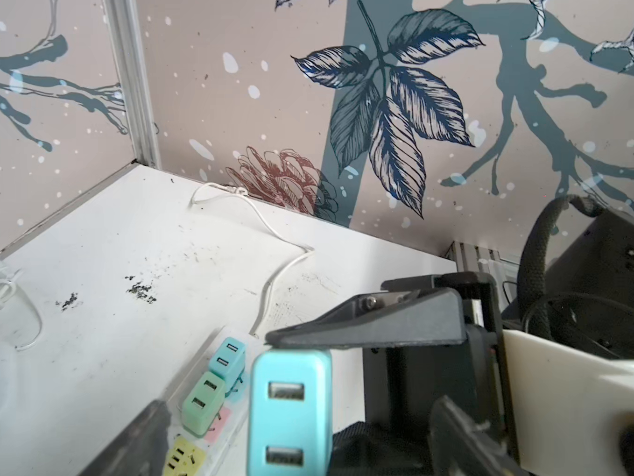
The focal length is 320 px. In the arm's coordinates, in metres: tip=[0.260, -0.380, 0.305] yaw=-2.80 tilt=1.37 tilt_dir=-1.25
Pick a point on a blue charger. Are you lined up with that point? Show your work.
Blue charger: pixel (288, 448)
Where the gripper would land if it went straight down: (290, 439)
Offset right in the image ≈ 0.001 m
Offset up in the image ≈ -0.001 m
Image right, in the arm's axes = (cos(yaw), sin(yaw)) = (cos(-2.80), sin(-2.80)) = (-0.942, -0.335)
Image up, in the arm's axes = (-sin(yaw), cos(yaw)) = (0.335, -0.942)
Move = offset right × image right + offset up × image up = 0.001 × (-0.942, -0.335) + (-0.001) × (0.335, -0.942) = (-0.001, 0.001) m
New position = tip + move = (0.260, -0.380) + (-0.001, 0.001) = (0.259, -0.379) m
Distance to move = √((-0.001)² + 0.001²) = 0.001 m
Lined up (within 0.02 m)? 0.001 < 0.02, so yes
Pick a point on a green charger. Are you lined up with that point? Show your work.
Green charger: pixel (201, 406)
Where the gripper would land if it went straight down: (290, 439)
Offset right in the image ≈ -0.067 m
Offset up in the image ≈ 0.099 m
Image right, in the arm's axes = (cos(yaw), sin(yaw)) = (cos(-2.80), sin(-2.80)) = (-0.942, -0.335)
Image up, in the arm's axes = (-sin(yaw), cos(yaw)) = (0.335, -0.942)
Move = offset right × image right + offset up × image up = -0.067 × (-0.942, -0.335) + 0.099 × (0.335, -0.942) = (0.096, -0.071) m
New position = tip + move = (0.260, -0.380) + (0.096, -0.071) = (0.356, -0.451) m
Distance to move = √(0.096² + (-0.071)²) = 0.119 m
Lined up (within 0.02 m)? 0.119 ≥ 0.02, so no
